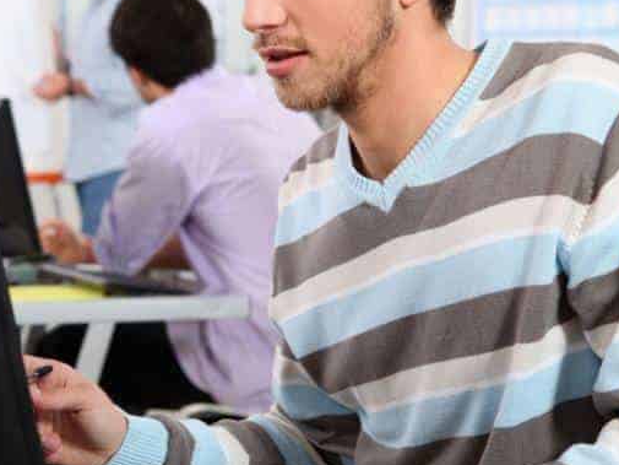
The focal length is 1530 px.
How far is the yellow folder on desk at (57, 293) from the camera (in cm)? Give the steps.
Endpoints: (9, 297), (103, 294)
True size ≈ 17.7 cm
Size in pixels = √((103 − 9)² + (297 − 294)²) = 94 px
Distance from the camera = focal length × true size ÷ size in pixels = 1530 × 17.7 ÷ 94 = 288.1 cm
